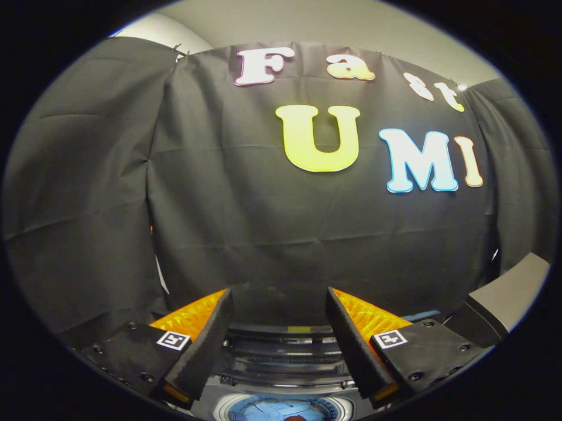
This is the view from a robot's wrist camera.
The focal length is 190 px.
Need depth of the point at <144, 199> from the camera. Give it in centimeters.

53.2 centimeters or so.

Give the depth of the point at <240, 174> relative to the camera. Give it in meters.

Looks like 0.642 meters.

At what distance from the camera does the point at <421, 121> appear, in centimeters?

Close to 58.1 centimeters.

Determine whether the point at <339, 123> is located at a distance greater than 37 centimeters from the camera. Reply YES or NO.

YES

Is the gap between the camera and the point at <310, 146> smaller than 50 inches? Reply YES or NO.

YES

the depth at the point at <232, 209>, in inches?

Depth: 25.3 inches.

